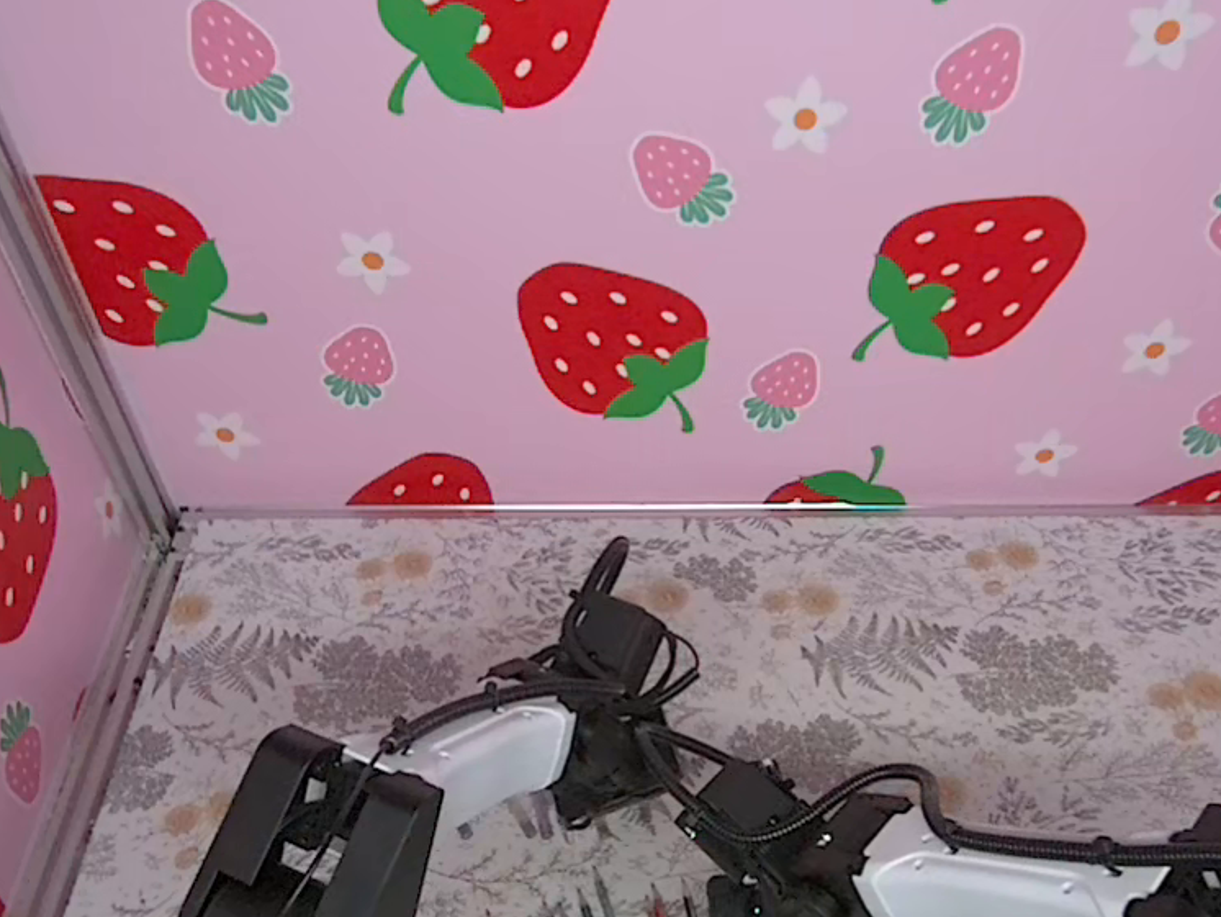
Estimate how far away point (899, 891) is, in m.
0.64
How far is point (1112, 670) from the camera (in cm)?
111.9
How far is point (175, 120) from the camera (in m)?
0.95
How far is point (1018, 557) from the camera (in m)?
1.21
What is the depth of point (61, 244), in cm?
103.1
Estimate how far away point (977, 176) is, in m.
0.99
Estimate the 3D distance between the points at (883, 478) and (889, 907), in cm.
67.2
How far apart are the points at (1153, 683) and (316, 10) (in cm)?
90.6
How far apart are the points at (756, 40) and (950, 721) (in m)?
0.59
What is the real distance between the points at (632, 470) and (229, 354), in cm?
40.2
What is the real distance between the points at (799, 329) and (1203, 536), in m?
0.48
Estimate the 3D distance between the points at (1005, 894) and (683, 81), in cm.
68.0
